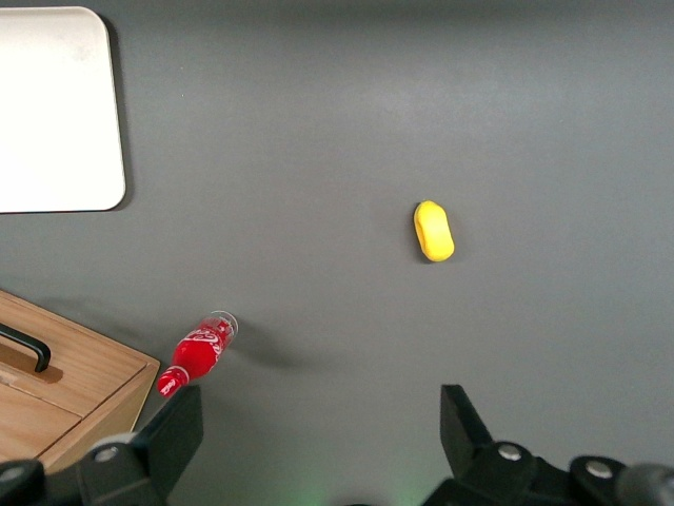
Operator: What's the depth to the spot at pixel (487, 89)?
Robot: 56.4 cm
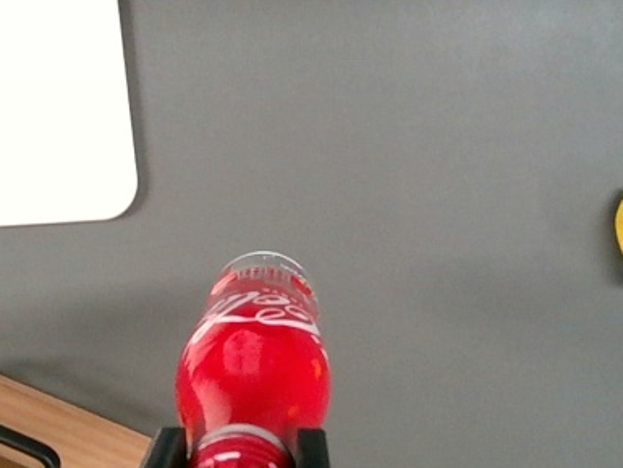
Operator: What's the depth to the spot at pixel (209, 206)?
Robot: 55.0 cm
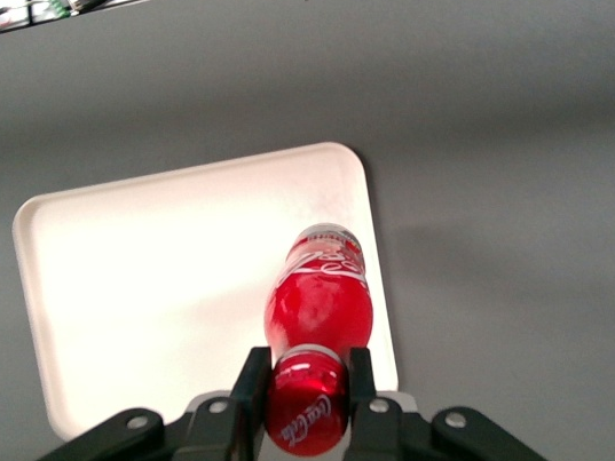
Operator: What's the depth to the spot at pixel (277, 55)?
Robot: 42.5 cm
